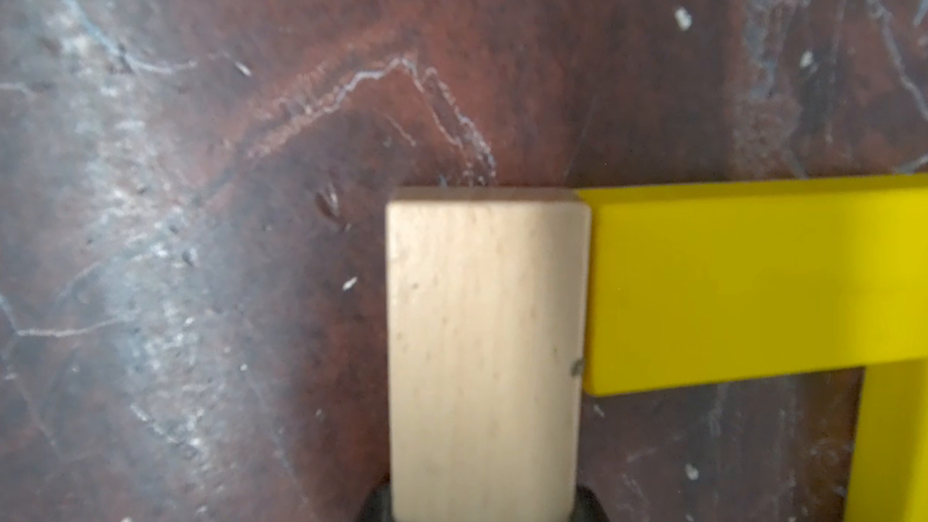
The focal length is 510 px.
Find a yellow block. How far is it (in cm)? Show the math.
Pixel: (769, 277)
Edge pixels: (825, 179), (834, 368)
Apparent span = sqrt((834 - 825)^2 + (368 - 179)^2) = 189 px
Actual span ≈ 3.1 cm
Distance = focal length * actual span / apparent span = 510 * 3.1 / 189 = 8.4 cm
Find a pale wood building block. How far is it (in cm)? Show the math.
Pixel: (486, 252)
Edge pixels: (390, 428), (577, 428)
Apparent span = 577 - 390 = 187 px
Actual span ≈ 2.9 cm
Distance = focal length * actual span / apparent span = 510 * 2.9 / 187 = 7.9 cm
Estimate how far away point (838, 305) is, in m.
0.087
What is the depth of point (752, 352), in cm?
8.6
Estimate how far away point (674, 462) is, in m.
0.106
